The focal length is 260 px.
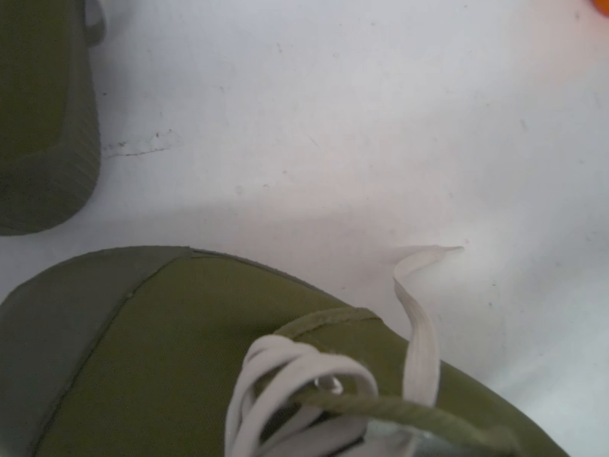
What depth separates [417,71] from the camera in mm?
199

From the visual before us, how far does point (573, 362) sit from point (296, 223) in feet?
0.76

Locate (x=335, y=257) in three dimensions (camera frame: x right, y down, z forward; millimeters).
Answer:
(20, 18, 161)

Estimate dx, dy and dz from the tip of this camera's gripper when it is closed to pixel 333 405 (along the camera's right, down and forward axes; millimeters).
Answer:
(6, -14, -34)

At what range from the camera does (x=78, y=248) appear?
131 mm

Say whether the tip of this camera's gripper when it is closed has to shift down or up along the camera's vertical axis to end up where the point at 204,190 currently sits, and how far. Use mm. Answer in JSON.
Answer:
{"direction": "up", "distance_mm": 74}

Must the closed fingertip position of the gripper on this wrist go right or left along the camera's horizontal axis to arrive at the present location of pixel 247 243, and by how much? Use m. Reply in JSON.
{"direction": "left", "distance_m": 0.034}

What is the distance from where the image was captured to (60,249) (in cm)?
12.9

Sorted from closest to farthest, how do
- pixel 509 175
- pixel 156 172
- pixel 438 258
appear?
1. pixel 156 172
2. pixel 438 258
3. pixel 509 175

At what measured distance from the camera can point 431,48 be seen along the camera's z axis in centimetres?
20.5

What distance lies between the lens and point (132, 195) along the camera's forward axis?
14.1 cm

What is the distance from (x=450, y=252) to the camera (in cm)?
18.0

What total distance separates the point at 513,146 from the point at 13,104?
29.5 cm

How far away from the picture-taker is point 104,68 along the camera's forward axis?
0.15 metres

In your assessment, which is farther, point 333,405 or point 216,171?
point 216,171

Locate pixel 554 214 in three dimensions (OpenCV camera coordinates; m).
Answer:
(0.203, -0.011, 0.206)

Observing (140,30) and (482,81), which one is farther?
(482,81)

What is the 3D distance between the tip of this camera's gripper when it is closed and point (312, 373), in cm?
3.4

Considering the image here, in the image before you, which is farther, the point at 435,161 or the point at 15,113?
the point at 435,161

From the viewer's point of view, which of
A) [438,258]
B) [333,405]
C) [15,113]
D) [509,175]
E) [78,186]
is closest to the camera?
[333,405]

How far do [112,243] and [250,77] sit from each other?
0.405 ft

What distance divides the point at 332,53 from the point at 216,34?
0.08 m

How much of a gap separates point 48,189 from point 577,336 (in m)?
0.34

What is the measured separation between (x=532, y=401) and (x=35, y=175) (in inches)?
11.88

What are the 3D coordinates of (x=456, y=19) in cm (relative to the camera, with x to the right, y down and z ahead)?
(12.6, -16.1, 21.6)

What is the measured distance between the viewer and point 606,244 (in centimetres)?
21.3

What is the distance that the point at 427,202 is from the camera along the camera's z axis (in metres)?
0.18
